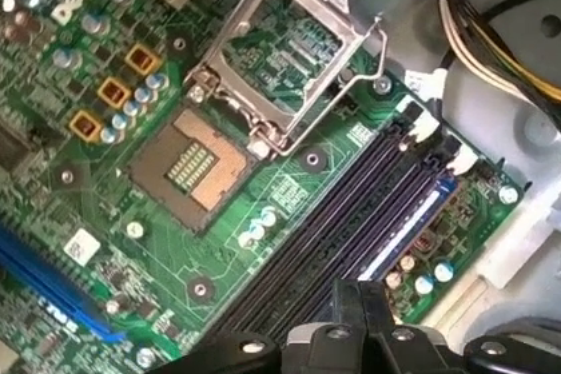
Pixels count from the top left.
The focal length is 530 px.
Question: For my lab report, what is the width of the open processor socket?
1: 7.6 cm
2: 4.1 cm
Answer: 2

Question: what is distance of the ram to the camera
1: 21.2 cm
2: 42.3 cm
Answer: 1

